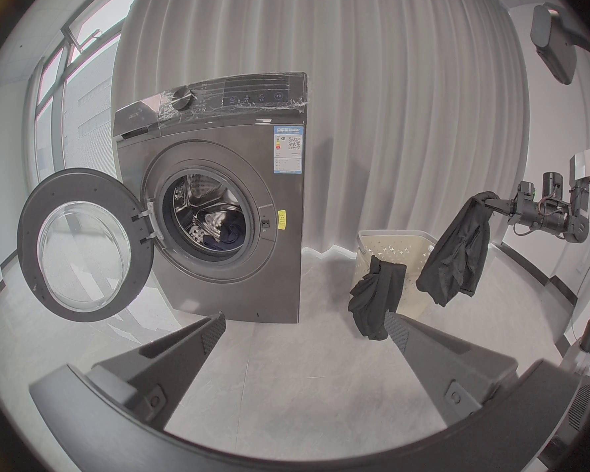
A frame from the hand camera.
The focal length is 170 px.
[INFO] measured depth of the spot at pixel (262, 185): 0.413 m
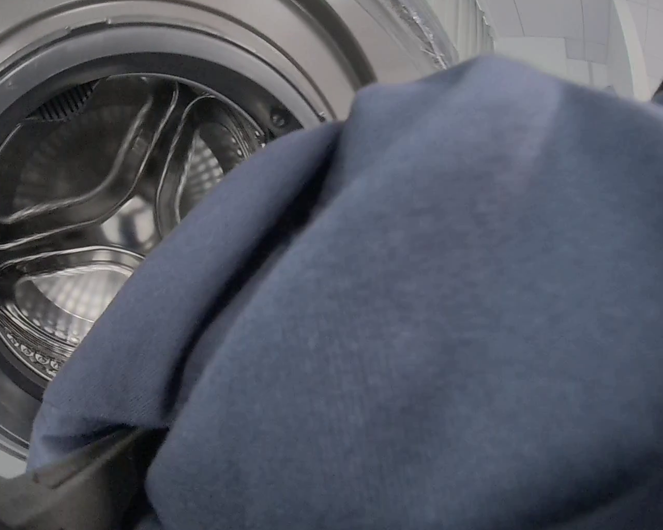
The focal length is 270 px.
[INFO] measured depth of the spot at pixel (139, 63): 0.106 m
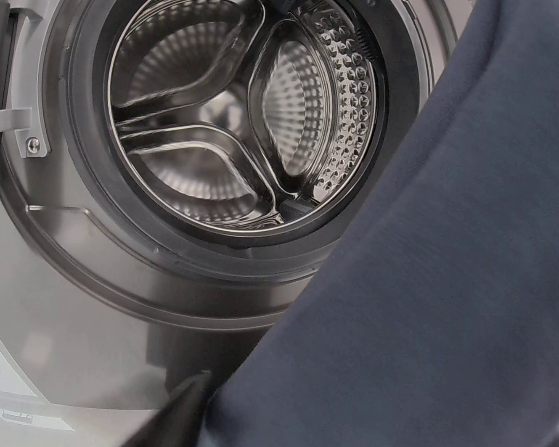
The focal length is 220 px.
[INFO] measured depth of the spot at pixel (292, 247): 0.234 m
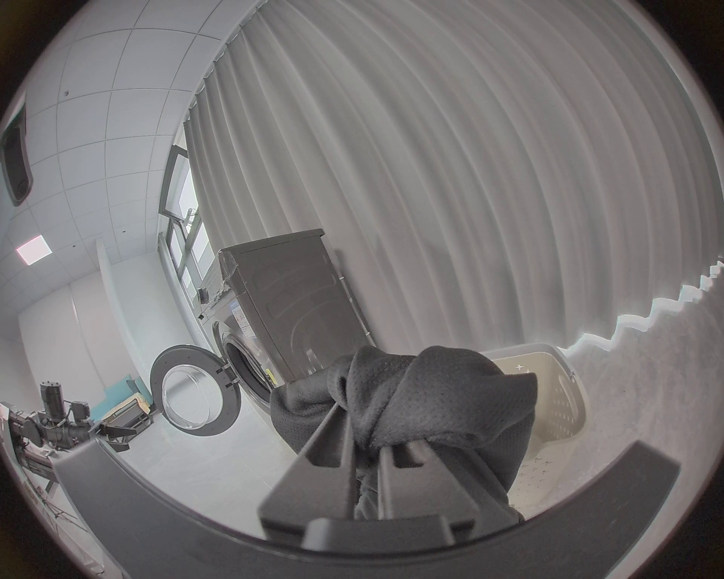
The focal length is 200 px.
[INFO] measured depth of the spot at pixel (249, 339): 0.467 m
